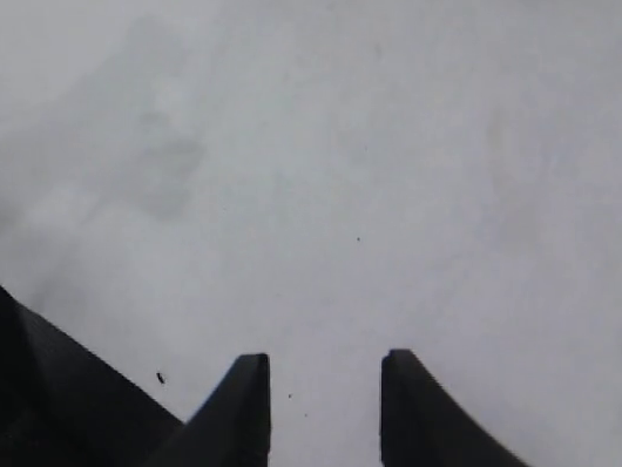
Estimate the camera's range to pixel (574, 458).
27.3 cm
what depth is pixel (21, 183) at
45.4 cm
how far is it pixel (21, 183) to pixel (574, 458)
41.7 cm
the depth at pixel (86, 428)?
37.0 cm
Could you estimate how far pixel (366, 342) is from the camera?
32.3 cm
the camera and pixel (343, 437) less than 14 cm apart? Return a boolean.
false
